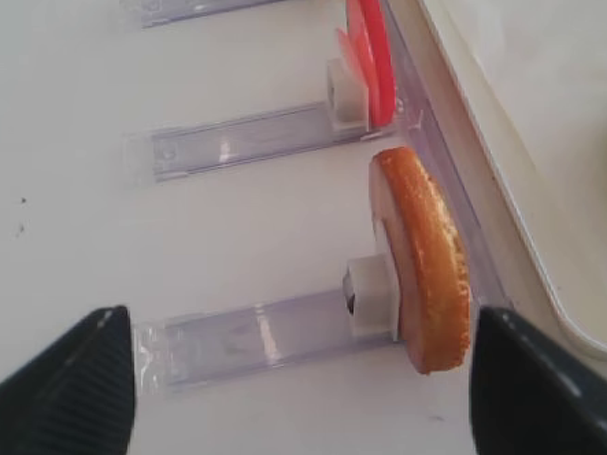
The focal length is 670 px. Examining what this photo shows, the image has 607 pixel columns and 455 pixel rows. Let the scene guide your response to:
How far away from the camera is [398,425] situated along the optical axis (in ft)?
1.020

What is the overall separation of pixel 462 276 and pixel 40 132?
288 mm

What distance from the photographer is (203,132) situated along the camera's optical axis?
1.341 ft

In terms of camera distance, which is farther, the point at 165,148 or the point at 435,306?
the point at 165,148

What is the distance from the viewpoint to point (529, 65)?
1.370 ft

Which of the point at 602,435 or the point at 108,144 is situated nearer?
the point at 602,435

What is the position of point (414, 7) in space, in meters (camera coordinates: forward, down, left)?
(0.452, -0.151, -0.076)

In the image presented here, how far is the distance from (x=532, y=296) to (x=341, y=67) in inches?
6.11

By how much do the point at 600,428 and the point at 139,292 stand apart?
0.979 feet

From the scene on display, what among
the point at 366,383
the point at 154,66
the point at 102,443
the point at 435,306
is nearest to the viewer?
the point at 102,443

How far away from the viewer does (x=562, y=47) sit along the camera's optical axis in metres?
0.422

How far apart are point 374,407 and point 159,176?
0.592ft

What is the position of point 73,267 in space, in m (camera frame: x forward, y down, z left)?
(0.365, 0.022, 0.124)

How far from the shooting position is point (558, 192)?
369 millimetres

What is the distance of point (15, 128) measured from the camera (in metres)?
0.421

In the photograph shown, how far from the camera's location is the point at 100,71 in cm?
44.3

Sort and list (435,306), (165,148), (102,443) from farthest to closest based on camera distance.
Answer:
(165,148) > (435,306) > (102,443)

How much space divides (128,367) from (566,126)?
33.8 centimetres

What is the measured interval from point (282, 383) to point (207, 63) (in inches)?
8.76

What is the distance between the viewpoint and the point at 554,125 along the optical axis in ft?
1.286

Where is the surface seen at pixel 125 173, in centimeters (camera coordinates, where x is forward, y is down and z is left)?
(39.6, -3.2, 10.6)

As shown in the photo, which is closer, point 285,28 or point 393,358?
point 393,358

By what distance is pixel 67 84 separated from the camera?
1.439 ft
